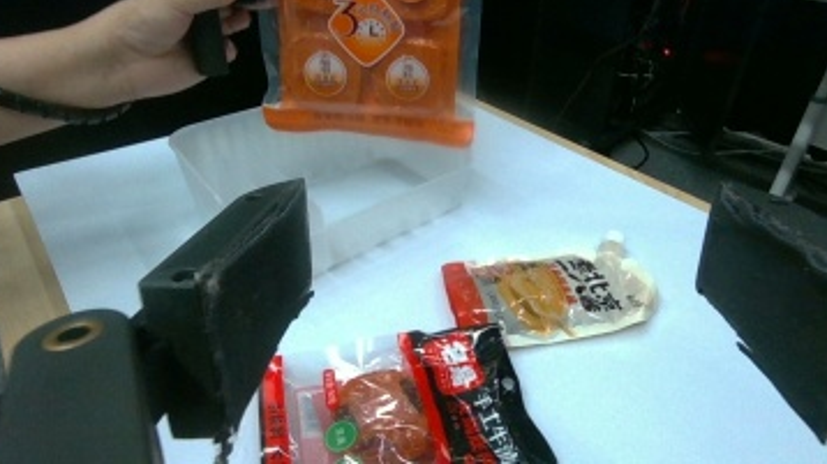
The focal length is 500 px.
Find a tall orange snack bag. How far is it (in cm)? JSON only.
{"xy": [377, 15], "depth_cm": 40.7}
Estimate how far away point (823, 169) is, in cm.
186.5
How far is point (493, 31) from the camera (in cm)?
174.5
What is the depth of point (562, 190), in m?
0.53
